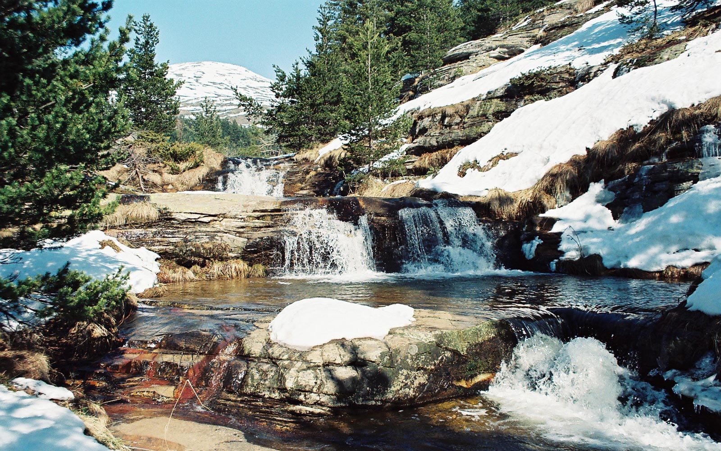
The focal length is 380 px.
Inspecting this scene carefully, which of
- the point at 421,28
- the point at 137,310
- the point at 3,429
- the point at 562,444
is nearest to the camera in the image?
the point at 3,429

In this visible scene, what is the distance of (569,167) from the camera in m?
11.5

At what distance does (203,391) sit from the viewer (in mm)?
4086

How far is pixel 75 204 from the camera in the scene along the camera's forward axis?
13.1 feet

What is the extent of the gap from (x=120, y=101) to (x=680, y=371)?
21.0ft

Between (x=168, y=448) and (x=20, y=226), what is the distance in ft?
8.57

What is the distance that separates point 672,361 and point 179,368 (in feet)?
17.0

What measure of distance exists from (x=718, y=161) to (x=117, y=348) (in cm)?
1187

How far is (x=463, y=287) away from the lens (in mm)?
8078

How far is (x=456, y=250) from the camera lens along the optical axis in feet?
36.6

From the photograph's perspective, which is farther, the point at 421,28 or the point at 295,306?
the point at 421,28

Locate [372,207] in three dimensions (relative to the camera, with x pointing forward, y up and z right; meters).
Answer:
(11.59, 0.55, 0.37)

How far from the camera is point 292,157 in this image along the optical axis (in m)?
22.8

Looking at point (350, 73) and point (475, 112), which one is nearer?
point (475, 112)

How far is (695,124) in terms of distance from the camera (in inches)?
360

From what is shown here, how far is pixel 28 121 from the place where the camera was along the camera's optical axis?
137 inches

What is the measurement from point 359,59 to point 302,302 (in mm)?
17655

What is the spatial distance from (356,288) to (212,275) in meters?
4.32

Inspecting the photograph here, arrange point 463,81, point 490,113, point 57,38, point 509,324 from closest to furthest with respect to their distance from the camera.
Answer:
point 57,38 → point 509,324 → point 490,113 → point 463,81

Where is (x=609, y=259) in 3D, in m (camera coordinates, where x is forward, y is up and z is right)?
(8.91, -0.78, 5.78)

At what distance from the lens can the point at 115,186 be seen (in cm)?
433

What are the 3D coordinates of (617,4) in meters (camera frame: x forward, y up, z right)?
(20.72, 11.93, 13.85)
